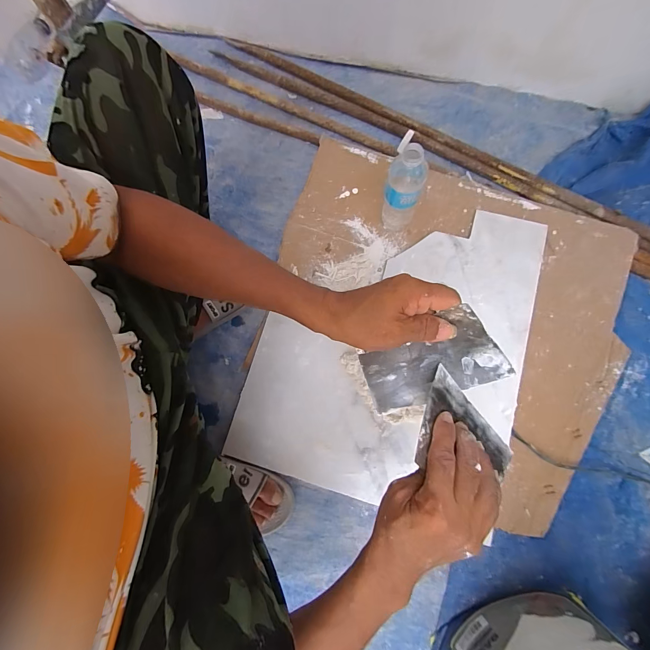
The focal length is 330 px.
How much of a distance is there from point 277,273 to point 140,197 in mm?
147

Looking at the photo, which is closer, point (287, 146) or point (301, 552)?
point (301, 552)

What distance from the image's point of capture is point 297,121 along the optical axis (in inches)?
30.90

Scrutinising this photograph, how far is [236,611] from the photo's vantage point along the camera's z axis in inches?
8.12

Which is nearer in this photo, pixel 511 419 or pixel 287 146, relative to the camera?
pixel 511 419

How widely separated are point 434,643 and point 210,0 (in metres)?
1.403

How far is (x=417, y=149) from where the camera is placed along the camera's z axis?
0.485 meters

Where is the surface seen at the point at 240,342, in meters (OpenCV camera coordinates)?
(-0.172, 0.035, 0.661)

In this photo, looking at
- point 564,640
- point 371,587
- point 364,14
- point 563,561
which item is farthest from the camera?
point 364,14

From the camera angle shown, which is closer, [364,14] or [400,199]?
[400,199]

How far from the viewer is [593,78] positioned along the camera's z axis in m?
0.740

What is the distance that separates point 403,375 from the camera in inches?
13.46

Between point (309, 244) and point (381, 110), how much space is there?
1.236 feet

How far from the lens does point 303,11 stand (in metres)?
0.781

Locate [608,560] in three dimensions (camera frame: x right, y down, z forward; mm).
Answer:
(473, 393, 543)

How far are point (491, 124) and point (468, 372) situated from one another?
2.377ft

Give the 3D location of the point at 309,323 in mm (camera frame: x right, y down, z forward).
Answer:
(-14, -1, 303)

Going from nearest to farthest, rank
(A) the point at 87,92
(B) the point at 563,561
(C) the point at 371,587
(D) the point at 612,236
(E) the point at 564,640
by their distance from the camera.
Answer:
(C) the point at 371,587 → (A) the point at 87,92 → (E) the point at 564,640 → (B) the point at 563,561 → (D) the point at 612,236

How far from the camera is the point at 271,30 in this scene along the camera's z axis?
0.835m

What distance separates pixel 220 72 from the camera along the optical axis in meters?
0.817

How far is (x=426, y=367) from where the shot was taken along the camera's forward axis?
0.332m

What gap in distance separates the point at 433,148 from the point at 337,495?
0.751 m

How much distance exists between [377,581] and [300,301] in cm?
25.6
